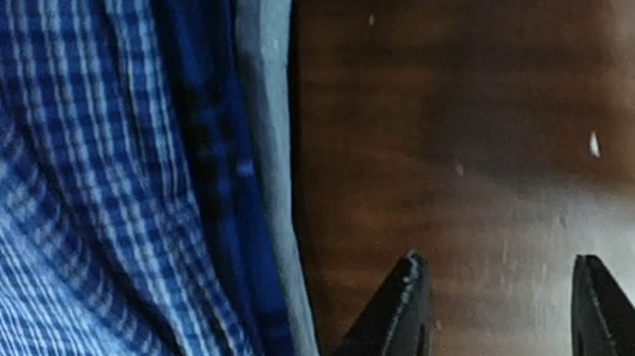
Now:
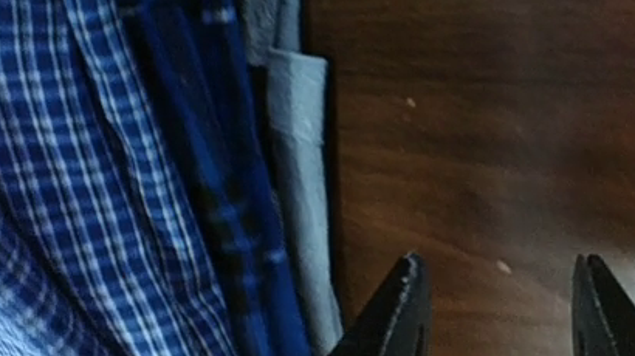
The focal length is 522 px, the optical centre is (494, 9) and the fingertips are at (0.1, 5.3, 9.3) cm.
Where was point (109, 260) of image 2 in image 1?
[96, 151]
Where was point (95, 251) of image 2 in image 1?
[84, 140]
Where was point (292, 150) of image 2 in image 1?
[259, 71]
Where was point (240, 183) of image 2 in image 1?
[219, 88]
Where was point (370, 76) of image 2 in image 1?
[332, 2]
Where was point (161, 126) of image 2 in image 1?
[156, 18]
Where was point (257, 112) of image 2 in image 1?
[231, 30]
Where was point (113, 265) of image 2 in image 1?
[100, 156]
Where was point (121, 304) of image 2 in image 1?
[106, 195]
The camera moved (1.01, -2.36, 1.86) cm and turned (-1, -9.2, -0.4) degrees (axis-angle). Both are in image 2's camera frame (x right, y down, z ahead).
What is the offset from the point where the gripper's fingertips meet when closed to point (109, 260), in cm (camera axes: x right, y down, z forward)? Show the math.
Match in image 1: (96, 151)
Lens distortion: too large to triangulate
Estimated depth ≈ 7.6 cm
Right of the camera ≈ -7.7 cm
Down from the camera ≈ 5.0 cm
From the fingertips = (right, down, depth) − fingertips = (-7.7, 5.0, 7.6) − (0.1, 5.3, 9.3) = (-7.8, -0.3, -1.7) cm
If I closed now, would that point be between the fingertips? no
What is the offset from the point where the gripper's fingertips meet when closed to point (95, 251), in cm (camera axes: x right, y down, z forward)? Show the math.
Match in image 1: (84, 140)
Lens distortion: too large to triangulate
Estimated depth ≈ 7.4 cm
Right of the camera ≈ -7.8 cm
Down from the camera ≈ 4.8 cm
From the fingertips = (right, down, depth) − fingertips = (-7.8, 4.8, 7.4) − (0.1, 5.3, 9.3) = (-7.9, -0.5, -1.9) cm
If I closed now, would that point be between the fingertips? no
